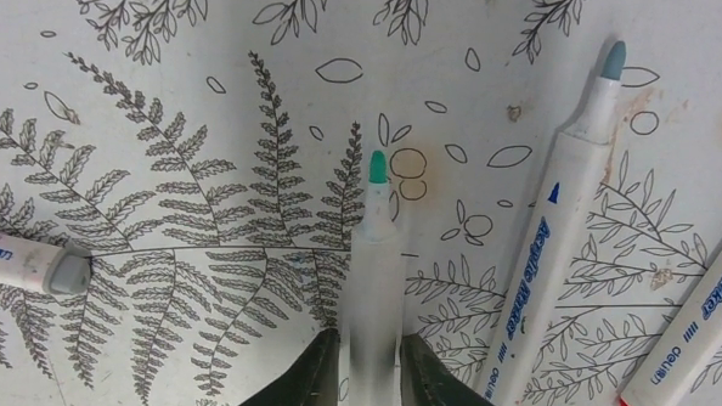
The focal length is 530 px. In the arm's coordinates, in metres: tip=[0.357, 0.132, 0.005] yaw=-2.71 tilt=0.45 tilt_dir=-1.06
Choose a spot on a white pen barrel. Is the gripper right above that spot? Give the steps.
White pen barrel: at (373, 281)
Where the gripper would land: (370, 346)
Gap right in the picture ≈ 0.001 m
Gap up in the picture ≈ 0.024 m
Picture right, in the arm's axes = (cos(yaw), sin(yaw)) = (cos(-2.71), sin(-2.71)) = (-0.908, -0.418)
Picture up, in the arm's axes = (-sin(yaw), cos(yaw)) = (0.418, -0.908)
Move = gap right * picture right + gap up * picture up = 0.001 * (-0.908, -0.418) + 0.024 * (0.418, -0.908) = (0.009, -0.022) m
Goal = tip + move = (0.357, 0.132) + (0.009, -0.022) = (0.366, 0.110) m
Distance to move = sqrt(0.009^2 + (-0.022)^2) = 0.024 m
Lined up (within 0.02 m)? 0.024 >= 0.02, so no
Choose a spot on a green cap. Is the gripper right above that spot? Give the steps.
Green cap: at (377, 172)
Where the gripper would land: (370, 346)
Gap right in the picture ≈ 0.002 m
Gap up in the picture ≈ 0.051 m
Picture right, in the arm's axes = (cos(yaw), sin(yaw)) = (cos(-2.71), sin(-2.71)) = (-0.908, -0.418)
Picture up, in the arm's axes = (-sin(yaw), cos(yaw)) = (0.418, -0.908)
Move = gap right * picture right + gap up * picture up = 0.002 * (-0.908, -0.418) + 0.051 * (0.418, -0.908) = (0.020, -0.047) m
Goal = tip + move = (0.357, 0.132) + (0.020, -0.047) = (0.377, 0.085) m
Distance to move = sqrt(0.020^2 + (-0.047)^2) = 0.051 m
Lined up (within 0.02 m)? 0.051 >= 0.02, so no
